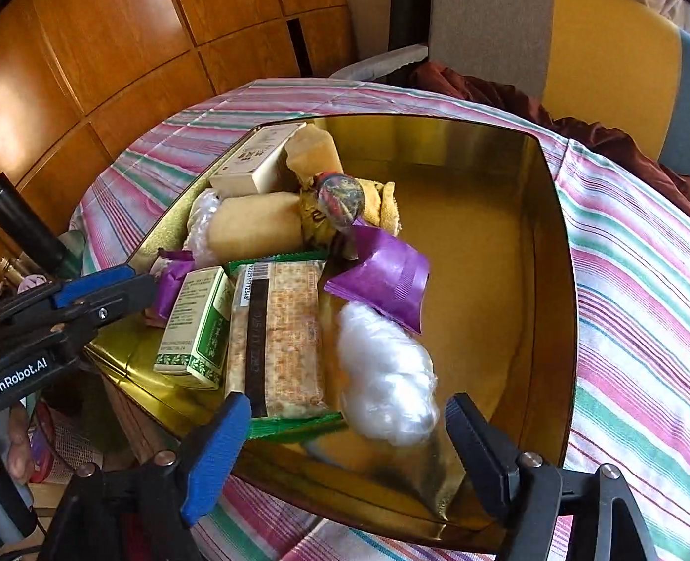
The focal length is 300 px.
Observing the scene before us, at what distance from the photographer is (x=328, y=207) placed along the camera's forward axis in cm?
17.8

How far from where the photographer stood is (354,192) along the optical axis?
179mm

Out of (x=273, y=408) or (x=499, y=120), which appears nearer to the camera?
(x=273, y=408)

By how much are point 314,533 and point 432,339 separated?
4.86 inches

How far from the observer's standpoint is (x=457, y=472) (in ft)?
0.391

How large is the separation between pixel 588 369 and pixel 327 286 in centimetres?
16.1

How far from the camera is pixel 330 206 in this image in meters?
0.177

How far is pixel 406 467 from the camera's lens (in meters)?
0.126

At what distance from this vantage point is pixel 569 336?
103 millimetres

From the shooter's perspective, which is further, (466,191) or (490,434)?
(466,191)

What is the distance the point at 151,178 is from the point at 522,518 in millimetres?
554

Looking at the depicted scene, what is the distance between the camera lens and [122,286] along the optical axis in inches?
4.83

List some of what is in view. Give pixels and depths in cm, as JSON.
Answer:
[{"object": "gold tray", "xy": [542, 274], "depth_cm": 16.1}, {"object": "long cracker pack", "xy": [277, 333], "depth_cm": 14.5}, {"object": "purple wrapper", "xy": [384, 274], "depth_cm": 14.7}]

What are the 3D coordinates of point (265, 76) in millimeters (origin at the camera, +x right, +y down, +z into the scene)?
(-283, -747, 893)

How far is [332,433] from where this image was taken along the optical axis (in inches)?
5.62

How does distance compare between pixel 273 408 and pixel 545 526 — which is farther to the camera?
pixel 273 408

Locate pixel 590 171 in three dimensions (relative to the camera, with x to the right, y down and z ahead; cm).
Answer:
(27.9, -13.6, 24.8)

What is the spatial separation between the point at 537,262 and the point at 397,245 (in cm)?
10.2
